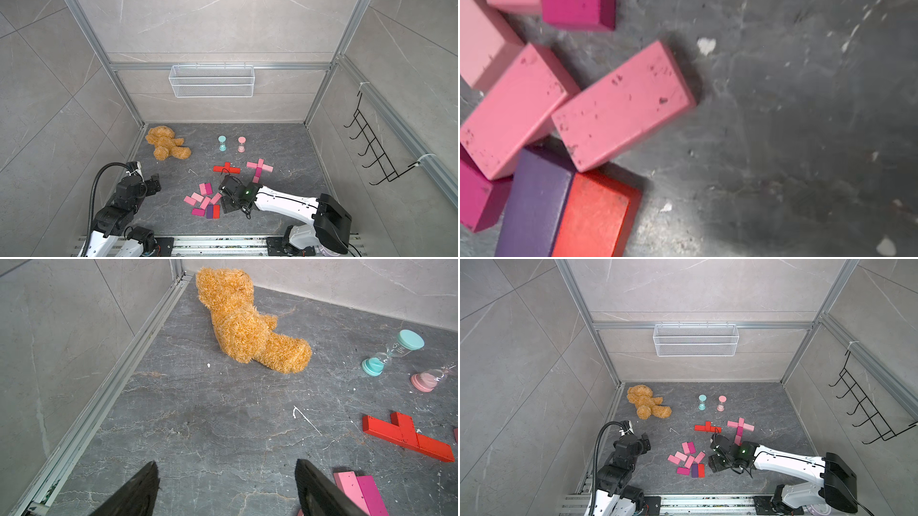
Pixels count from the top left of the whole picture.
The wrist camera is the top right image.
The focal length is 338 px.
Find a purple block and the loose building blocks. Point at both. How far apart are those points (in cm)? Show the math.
Purple block: at (537, 215), depth ~ 16.1 cm
Loose building blocks: at (521, 108), depth ~ 15.6 cm
Gap in the image plane ~ 4.7 cm
Depth gap = 16.1 - 15.6 = 0.5 cm
Distance = sqrt(gap in the image plane**2 + depth gap**2) = sqrt(4.7**2 + 0.5**2) = 4.7 cm
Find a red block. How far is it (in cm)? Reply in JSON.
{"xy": [589, 242], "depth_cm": 15.7}
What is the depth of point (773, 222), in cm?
15.3
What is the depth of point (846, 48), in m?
0.139
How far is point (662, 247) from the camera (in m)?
0.166
